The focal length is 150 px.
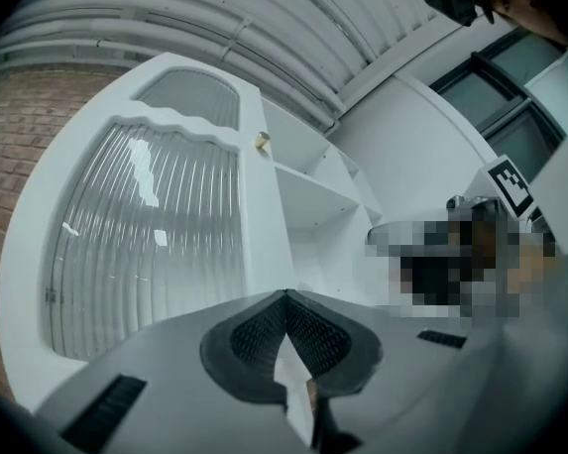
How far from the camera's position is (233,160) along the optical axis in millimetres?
178

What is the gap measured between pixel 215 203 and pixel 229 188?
2.4cm

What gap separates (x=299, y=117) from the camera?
3.373 ft

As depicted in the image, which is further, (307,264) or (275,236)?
(307,264)

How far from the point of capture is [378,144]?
982 mm

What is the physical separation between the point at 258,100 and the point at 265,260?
0.359 m

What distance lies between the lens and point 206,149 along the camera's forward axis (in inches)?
6.31

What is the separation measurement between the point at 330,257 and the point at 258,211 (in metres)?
0.470

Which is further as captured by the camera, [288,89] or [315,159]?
[288,89]

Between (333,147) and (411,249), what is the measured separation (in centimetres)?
64.0

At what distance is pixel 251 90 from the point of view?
290 mm

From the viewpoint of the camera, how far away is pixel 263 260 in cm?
14.6

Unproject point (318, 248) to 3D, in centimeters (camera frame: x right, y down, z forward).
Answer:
(14.2, 8.8, 60.4)

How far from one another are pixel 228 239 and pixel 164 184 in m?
0.092

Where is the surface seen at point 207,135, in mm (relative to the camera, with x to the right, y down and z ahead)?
(-97, -115, 157)

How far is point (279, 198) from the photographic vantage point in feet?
0.623

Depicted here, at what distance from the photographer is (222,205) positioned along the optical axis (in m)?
0.152

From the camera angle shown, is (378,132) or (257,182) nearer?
(257,182)

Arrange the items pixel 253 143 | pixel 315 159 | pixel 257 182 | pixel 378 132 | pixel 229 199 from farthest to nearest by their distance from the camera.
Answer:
pixel 378 132, pixel 315 159, pixel 253 143, pixel 257 182, pixel 229 199

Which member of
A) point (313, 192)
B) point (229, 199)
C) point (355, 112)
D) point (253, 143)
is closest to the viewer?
point (229, 199)

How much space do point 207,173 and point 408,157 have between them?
1240mm

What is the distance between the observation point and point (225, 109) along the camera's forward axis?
0.694 feet

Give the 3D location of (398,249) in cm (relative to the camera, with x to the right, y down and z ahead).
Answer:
(10.1, 2.1, 11.3)
